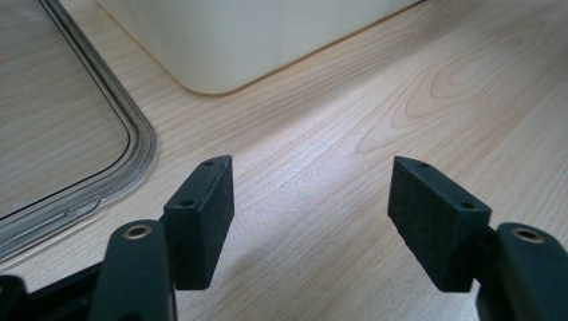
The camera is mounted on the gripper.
> Camera distance of the spot at pixel [32, 161], in cm? Leave out the unit.
14.0
> Next, the distance between the spot at pixel [535, 30] and the wooden worktop near [375, 114]. (in cm) Leave out the unit.
19.9
> How far from the camera would you say the wooden worktop near [375, 114] is, in cm? Leave out the unit.
17.4
> Camera distance of the spot at pixel [58, 104], in cm? Leave out the unit.
16.4
